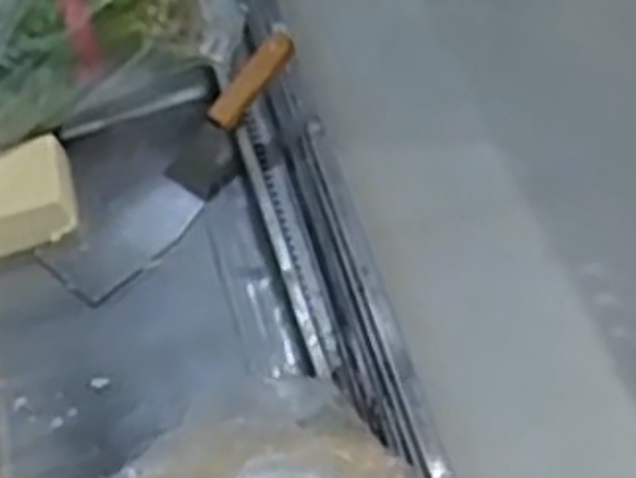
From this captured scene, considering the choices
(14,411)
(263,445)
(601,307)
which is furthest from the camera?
(601,307)

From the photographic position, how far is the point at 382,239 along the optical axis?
1999 mm

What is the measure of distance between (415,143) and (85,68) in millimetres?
906

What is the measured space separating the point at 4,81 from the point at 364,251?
432 millimetres

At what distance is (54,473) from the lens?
1.053 metres

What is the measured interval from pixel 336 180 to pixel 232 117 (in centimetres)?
13.8

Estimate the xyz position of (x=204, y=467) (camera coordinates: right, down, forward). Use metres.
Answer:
(-0.090, 0.183, 0.915)

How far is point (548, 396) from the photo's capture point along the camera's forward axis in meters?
1.815

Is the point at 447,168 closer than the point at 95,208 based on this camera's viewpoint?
No

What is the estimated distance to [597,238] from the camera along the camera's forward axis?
2.036 metres

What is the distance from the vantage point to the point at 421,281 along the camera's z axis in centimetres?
194.2

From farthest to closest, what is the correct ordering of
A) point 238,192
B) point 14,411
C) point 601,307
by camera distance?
point 601,307, point 238,192, point 14,411

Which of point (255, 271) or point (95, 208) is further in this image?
point (95, 208)

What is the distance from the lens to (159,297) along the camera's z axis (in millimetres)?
1191

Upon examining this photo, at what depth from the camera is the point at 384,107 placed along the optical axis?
84.35 inches

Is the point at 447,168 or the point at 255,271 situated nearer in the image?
the point at 255,271

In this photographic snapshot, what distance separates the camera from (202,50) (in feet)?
4.535

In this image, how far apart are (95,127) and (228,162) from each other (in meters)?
0.177

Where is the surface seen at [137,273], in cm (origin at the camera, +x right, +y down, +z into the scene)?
(-19.0, 3.7, 122.4)

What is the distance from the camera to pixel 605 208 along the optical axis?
208.9cm

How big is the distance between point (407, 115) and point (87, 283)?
3.396 feet

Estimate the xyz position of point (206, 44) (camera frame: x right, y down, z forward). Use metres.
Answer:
(-0.133, -0.234, 1.391)

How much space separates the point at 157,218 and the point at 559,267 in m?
0.931
